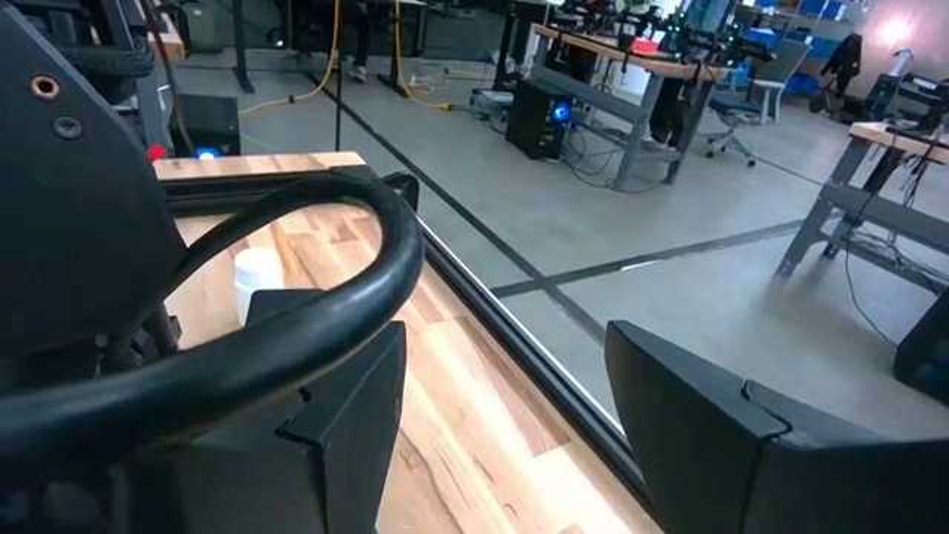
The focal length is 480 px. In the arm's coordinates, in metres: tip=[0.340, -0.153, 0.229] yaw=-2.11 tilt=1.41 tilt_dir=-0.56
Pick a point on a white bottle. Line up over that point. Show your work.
White bottle: pixel (258, 269)
Going straight down, the gripper lands: below the picture
Gap right in the picture ≈ -0.173 m
Gap up in the picture ≈ 0.262 m
Picture right, in the arm's axes = (cos(yaw), sin(yaw)) = (cos(-2.11), sin(-2.11)) = (-0.513, -0.858)
Picture up, in the arm's axes = (-sin(yaw), cos(yaw)) = (0.858, -0.513)
Move = gap right · picture right + gap up · picture up = -0.173 · (-0.513, -0.858) + 0.262 · (0.858, -0.513) = (0.314, 0.014) m
Target = tip + move = (0.340, -0.153) + (0.314, 0.014) = (0.654, -0.139) m
Distance to move = √(0.314² + 0.014²) = 0.314 m
Lined up already (within 0.02 m)? 0.314 ≥ 0.02, so no
